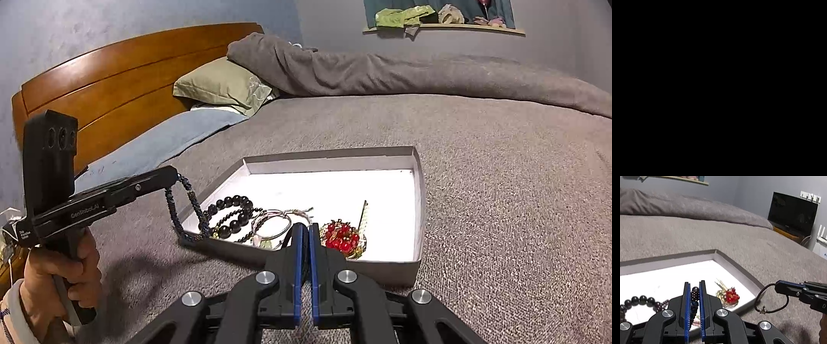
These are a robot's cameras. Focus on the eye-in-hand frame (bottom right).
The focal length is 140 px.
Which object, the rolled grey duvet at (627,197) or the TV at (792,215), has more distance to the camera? the TV
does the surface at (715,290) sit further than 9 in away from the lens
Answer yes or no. yes
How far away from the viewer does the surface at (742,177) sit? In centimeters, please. 247.2 cm
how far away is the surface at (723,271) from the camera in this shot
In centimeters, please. 38.0 cm
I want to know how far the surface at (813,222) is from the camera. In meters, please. 1.421 m
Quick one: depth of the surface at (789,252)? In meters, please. 0.728 m
